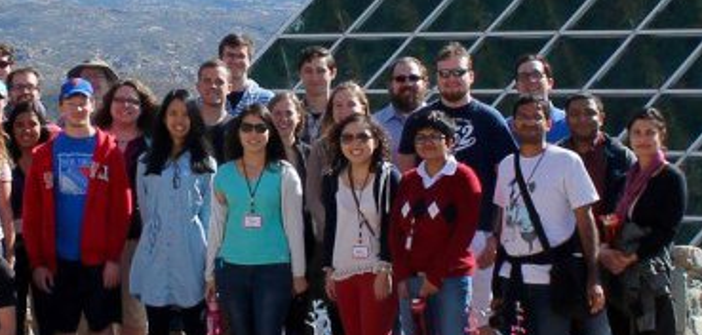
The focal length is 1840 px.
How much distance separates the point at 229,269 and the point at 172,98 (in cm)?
111

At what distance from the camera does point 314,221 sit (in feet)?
36.3

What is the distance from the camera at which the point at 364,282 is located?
34.1 ft

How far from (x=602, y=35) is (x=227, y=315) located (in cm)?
1370

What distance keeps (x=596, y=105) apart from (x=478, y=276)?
117cm

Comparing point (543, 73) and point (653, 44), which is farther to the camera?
point (653, 44)

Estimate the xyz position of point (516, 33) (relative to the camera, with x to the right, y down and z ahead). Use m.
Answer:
(2.11, -1.72, 23.83)

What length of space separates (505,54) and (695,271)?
1116 cm

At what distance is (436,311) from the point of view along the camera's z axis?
10.1m

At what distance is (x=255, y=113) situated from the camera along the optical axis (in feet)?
34.7

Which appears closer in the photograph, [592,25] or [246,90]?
[246,90]

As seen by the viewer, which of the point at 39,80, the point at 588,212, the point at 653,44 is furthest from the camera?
the point at 653,44

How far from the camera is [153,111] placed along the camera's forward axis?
1131cm

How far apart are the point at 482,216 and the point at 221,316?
1.79 metres

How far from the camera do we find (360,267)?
1042 centimetres

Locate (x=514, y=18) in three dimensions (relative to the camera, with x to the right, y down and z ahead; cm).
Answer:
(211, -194, 2411)

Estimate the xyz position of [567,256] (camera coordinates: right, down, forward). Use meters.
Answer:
(1.12, 0.46, 9.64)

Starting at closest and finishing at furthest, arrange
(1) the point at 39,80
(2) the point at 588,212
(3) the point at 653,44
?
(2) the point at 588,212, (1) the point at 39,80, (3) the point at 653,44

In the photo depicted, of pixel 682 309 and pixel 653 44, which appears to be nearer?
pixel 682 309

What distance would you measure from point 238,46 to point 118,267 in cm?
187

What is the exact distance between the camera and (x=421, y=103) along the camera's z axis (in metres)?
11.2

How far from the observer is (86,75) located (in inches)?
489

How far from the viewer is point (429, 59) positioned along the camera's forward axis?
23270 mm
